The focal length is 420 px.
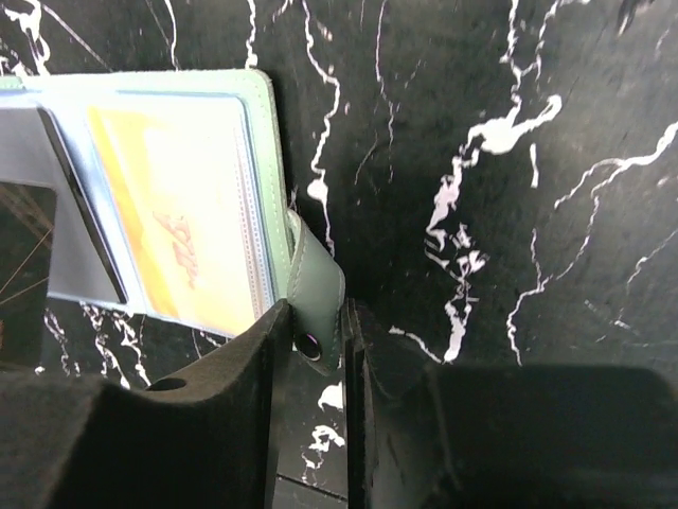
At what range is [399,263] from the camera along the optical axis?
138 millimetres

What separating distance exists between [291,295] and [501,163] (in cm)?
7.5

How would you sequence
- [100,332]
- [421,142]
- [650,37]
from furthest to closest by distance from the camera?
1. [100,332]
2. [421,142]
3. [650,37]

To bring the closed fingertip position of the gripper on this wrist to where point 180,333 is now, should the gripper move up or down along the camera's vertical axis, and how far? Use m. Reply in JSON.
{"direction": "down", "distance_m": 0.019}

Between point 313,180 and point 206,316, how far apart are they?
0.262 feet

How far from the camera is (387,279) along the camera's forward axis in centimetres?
14.3

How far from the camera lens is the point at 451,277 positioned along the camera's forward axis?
13.4cm

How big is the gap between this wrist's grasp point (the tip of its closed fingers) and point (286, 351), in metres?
0.029

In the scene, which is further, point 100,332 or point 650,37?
point 100,332

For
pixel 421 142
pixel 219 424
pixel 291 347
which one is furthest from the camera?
pixel 291 347

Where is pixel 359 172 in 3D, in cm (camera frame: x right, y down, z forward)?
(0.6, -2.6, 12.6)

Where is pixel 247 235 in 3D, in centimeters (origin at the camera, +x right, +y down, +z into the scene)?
(-3.2, -0.8, 14.4)

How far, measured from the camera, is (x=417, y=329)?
149mm

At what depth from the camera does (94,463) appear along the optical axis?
3.1 centimetres

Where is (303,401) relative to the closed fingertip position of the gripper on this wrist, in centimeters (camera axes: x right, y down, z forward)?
(-0.9, 4.9, 4.4)

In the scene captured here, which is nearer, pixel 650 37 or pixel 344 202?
pixel 650 37

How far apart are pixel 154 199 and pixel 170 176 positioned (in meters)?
0.014

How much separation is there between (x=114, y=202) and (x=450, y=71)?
12.7 centimetres

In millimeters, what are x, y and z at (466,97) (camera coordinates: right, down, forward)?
(32, -41, 106)

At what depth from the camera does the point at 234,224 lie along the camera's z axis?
144mm

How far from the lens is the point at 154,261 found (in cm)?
16.7

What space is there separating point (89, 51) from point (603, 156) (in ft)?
0.520

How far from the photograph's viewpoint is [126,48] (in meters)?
0.132

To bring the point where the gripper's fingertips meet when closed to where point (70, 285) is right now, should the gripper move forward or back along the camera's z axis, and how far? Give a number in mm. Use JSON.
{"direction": "forward", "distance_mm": 48}

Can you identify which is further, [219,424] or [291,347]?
[291,347]

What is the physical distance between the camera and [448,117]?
4.32 inches

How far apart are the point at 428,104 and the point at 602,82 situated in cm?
4.0
